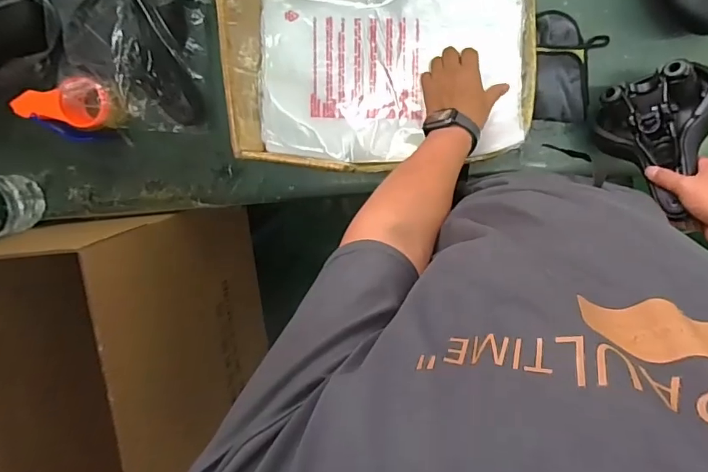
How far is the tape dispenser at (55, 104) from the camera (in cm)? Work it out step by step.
Opposite edges: (13, 98), (112, 119)
True span ≈ 16.3 cm
Span in pixels = √((112 - 13)² + (119 - 98)²) = 101 px
Focal length ≈ 470 px
Distance from the camera = focal length · true span / span in pixels = 470 · 16.3 / 101 = 75.9 cm
